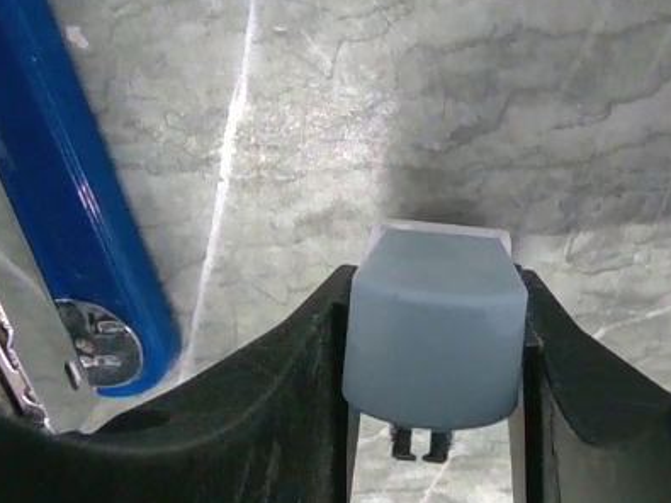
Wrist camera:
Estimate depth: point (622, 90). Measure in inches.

Estimated at 5.3 inches.

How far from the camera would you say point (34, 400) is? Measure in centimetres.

The camera is 17.4 centimetres from point (34, 400).

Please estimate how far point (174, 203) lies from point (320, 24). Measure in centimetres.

Roughly 5.7 centimetres in a straight line.

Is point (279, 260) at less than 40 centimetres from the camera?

yep

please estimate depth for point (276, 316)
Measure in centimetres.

Around 19.0 centimetres.

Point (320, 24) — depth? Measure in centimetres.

I'd say 14.2 centimetres.

